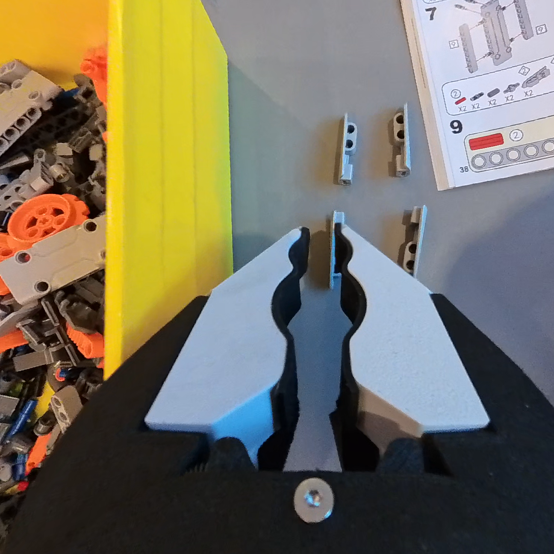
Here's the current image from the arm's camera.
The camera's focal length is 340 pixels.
* **the spot at pixel (9,205) camera distance:** 8.1 in
* **distance from the open instruction booklet at (536,50) to the yellow bin at (167,160):** 7.2 in
* **how much farther the open instruction booklet at (536,50) is than the yellow bin at (167,160):** 1.0 in
* **the spot at pixel (526,192) camera distance:** 5.9 in
